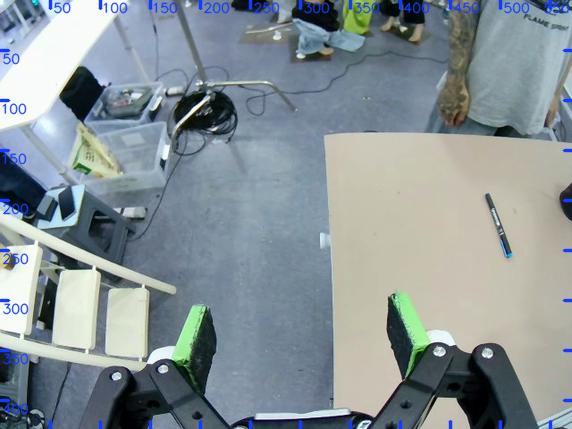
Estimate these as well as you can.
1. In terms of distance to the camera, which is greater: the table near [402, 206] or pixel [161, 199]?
pixel [161, 199]
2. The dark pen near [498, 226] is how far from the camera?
20.0 in
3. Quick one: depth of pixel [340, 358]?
17.6 in
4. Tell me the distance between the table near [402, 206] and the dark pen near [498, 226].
7.5 in
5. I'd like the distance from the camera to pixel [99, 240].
62.3 in
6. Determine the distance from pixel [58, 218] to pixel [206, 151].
35.9 in
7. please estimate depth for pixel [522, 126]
27.9 in
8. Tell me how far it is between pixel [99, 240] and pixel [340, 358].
62.5 in
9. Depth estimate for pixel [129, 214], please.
63.0 in
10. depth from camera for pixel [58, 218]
44.7 in
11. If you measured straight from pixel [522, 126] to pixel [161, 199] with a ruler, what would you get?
65.1 in
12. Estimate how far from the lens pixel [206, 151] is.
70.5 in
